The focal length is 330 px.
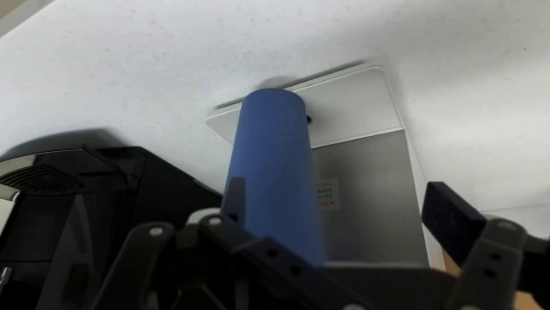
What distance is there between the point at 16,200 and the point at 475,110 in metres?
0.622

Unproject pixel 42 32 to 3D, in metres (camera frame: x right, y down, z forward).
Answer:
(-0.189, -0.099, 0.268)

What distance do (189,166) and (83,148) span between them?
5.56 inches

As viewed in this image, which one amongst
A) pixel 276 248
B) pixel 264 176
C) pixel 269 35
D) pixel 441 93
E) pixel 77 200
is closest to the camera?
pixel 276 248

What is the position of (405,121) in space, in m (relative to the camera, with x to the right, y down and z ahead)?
(0.139, -0.036, 0.356)

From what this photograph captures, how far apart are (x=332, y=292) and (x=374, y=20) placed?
0.729 ft

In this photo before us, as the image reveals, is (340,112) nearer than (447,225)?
No

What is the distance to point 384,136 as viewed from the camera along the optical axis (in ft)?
1.101

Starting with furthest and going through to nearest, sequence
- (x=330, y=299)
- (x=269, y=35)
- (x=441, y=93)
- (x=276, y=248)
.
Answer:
(x=441, y=93) > (x=269, y=35) > (x=276, y=248) > (x=330, y=299)

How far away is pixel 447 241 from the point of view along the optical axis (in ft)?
0.454

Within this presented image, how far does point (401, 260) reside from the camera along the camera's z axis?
0.279 metres

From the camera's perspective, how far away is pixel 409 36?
0.256 m

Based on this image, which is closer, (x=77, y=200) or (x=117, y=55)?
(x=117, y=55)

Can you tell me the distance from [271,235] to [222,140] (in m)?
0.216

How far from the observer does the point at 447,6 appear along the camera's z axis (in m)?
0.232

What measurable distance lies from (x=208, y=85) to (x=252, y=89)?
0.139ft

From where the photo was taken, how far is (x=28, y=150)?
1.471 ft

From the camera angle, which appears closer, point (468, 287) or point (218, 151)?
point (468, 287)

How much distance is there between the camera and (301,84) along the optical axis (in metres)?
0.288

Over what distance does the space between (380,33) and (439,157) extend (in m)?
0.229

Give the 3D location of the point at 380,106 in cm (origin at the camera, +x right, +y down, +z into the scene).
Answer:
(9.5, -4.4, 30.0)

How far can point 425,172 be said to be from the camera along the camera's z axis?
461mm

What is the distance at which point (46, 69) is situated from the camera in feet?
1.004
